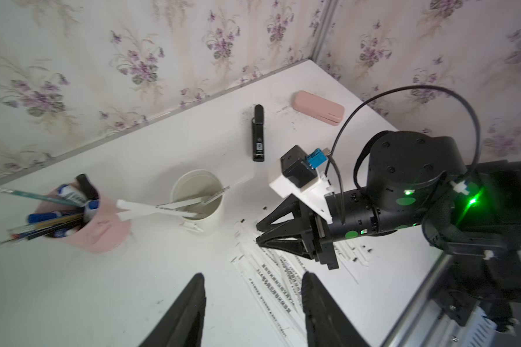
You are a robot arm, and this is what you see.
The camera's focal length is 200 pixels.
end effector to the storage container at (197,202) axial (centimeters): 25.9
the pink pen cup along-axis offset from fingertips (centimeters): 19.4
end effector lateral offset to the pink pen cup (centimeters; positive means left): +26.9
the storage container lateral position vs fingertips (centimeters; use signs: + is left): +12.0
